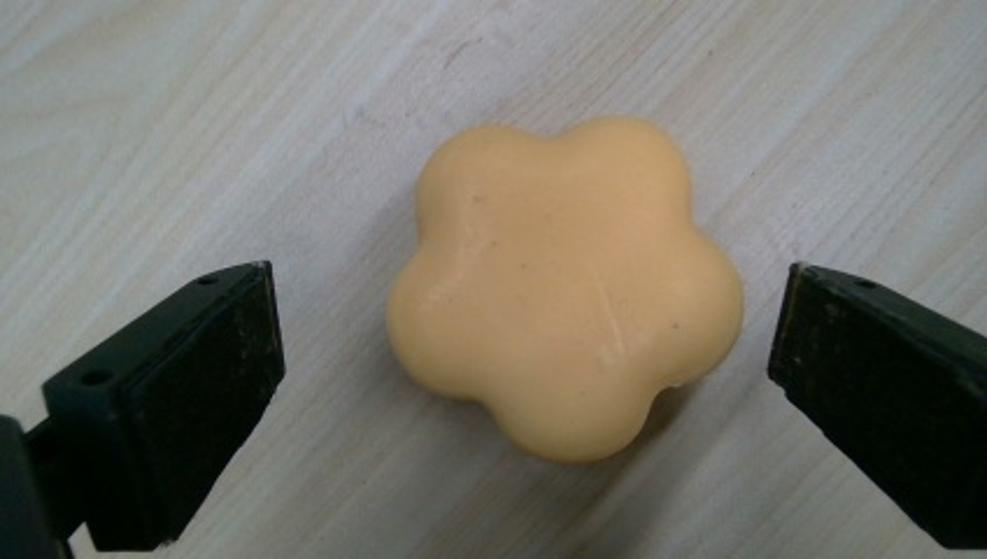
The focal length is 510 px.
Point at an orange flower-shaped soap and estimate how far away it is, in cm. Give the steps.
Pixel: (564, 285)
Edges: (430, 388), (683, 163)
Span in pixels = √((683 - 430)² + (388 - 163)²) = 339 px
Actual span ≈ 6.0 cm
Depth = focal length × actual span / span in pixels = 510 × 6.0 / 339 = 9.0 cm
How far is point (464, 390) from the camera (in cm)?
8.7
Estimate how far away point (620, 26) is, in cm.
12.5
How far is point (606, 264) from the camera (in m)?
0.086
